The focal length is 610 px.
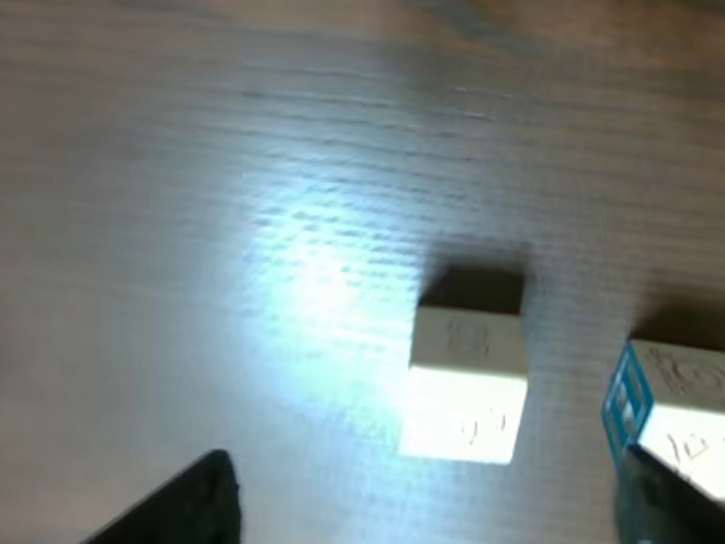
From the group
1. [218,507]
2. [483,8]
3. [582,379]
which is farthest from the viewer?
[582,379]

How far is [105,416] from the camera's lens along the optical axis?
0.211 m

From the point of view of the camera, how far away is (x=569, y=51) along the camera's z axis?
0.451 feet

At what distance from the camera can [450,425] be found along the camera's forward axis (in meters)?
0.155

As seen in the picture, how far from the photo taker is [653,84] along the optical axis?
13.8 centimetres

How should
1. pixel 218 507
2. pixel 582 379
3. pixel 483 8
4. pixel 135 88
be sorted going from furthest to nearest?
pixel 582 379
pixel 135 88
pixel 483 8
pixel 218 507

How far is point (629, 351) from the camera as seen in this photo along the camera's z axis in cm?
16.8

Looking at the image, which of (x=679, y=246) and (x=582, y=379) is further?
(x=582, y=379)

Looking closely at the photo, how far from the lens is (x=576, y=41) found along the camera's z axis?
0.136 m

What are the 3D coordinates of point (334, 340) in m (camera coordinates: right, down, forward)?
(-0.008, 0.021, 0.184)

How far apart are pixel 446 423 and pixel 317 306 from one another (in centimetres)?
5.2

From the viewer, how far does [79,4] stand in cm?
15.0

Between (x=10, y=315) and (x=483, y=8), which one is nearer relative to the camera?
(x=483, y=8)

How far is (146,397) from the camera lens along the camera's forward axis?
0.205 meters

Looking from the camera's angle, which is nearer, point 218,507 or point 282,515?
point 218,507

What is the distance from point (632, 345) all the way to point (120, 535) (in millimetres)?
143

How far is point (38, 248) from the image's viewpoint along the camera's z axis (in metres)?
0.184

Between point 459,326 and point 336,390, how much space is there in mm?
50

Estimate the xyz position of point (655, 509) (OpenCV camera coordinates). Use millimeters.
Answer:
(36, 29, 71)

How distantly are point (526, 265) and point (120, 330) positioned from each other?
125 mm

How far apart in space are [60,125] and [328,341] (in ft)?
0.305

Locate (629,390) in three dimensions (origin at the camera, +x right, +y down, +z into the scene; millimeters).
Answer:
(75, 33, 163)

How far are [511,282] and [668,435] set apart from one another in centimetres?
5.7
